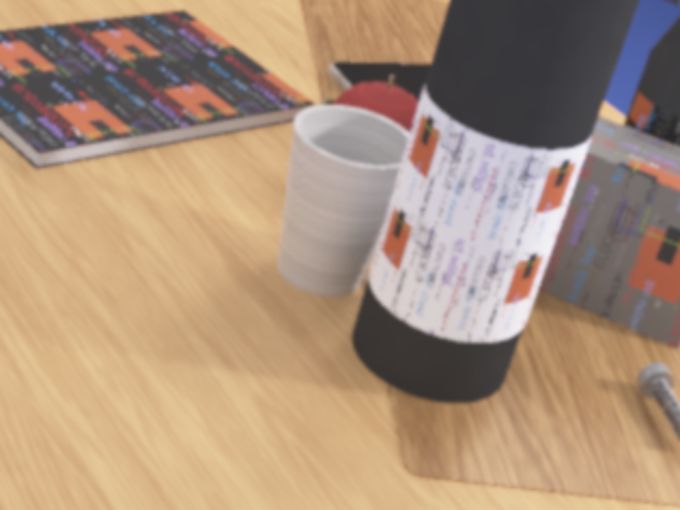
Input: How far back from the lens is the book near (108, 85)? In inches, please. Leave out the unit.
Output: 40.2
Input: How far back from the lens is the cup near (336, 196)? In inches, please. Leave out the unit.
Output: 33.2
Input: How far back from the lens is point (353, 328)? In inches, please. Leave out the unit.
Output: 33.6
Input: How far back from the lens is the bolt near (661, 392)? In inches, please. Leave out the unit.
Output: 33.8
Input: How far back from the lens is the bottle near (504, 121)? In inches, please. Leave out the unit.
Output: 29.1
